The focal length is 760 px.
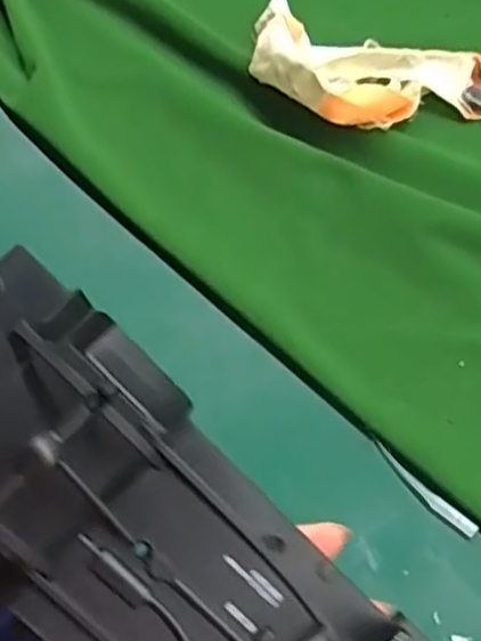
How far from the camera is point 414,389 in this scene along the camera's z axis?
0.338 metres

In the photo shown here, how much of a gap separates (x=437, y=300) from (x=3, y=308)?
21.7cm

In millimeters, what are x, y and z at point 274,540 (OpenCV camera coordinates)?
(9, 62, 206)

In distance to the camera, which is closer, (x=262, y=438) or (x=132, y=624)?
(x=132, y=624)

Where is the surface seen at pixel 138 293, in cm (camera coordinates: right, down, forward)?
(-5.0, -1.2, 37.9)

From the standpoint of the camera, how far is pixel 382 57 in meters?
0.422

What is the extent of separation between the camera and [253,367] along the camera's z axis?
1.158ft

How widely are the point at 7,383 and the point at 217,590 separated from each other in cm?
7.9

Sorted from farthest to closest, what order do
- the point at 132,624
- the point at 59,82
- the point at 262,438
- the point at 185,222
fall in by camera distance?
the point at 59,82 → the point at 185,222 → the point at 262,438 → the point at 132,624

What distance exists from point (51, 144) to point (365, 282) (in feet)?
0.581

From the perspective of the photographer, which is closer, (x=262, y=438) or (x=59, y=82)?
(x=262, y=438)

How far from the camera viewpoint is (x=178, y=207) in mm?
390

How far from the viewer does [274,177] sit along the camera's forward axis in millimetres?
390

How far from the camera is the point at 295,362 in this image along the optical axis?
13.87 inches

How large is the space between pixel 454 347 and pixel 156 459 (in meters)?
0.190

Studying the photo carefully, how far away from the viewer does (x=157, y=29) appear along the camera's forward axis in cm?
44.3

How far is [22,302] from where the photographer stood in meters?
0.207

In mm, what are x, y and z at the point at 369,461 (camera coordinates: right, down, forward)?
(57, 62, 325)

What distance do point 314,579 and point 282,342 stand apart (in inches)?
6.32

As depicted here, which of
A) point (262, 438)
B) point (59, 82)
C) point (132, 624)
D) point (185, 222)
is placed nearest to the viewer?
point (132, 624)

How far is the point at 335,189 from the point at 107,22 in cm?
17.0

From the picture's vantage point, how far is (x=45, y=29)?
0.446m

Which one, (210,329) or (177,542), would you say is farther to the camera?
(210,329)
